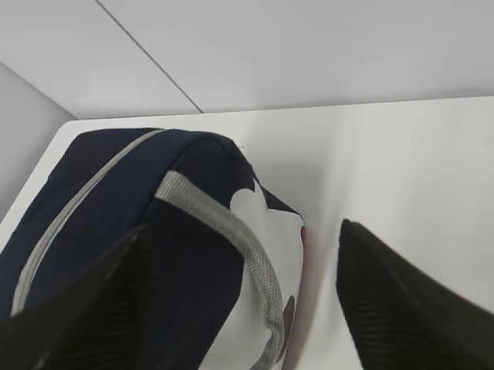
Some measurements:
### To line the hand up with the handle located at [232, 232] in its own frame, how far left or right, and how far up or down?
Left by 0.006 metres, down by 0.056 metres.

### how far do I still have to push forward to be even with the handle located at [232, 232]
0.094 metres.

